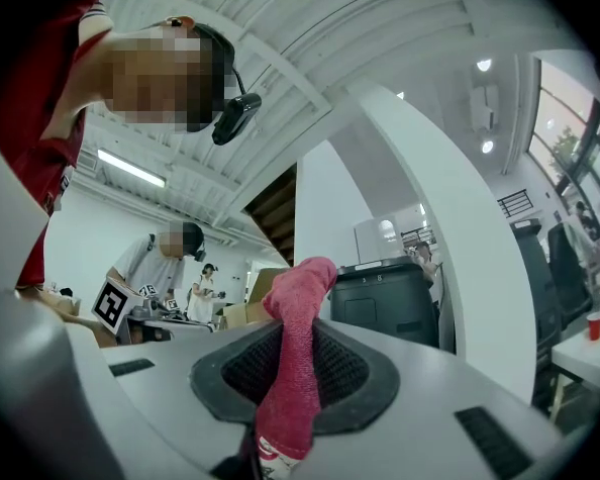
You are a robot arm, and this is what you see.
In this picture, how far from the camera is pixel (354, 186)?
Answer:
303.9 centimeters
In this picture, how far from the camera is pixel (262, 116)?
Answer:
139.3 centimeters
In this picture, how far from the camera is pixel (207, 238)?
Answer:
310.1 centimeters
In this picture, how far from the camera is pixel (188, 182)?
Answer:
210.2 centimeters
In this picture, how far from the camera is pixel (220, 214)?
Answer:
250.9 centimeters
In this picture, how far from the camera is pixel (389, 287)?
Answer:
66.2 centimeters
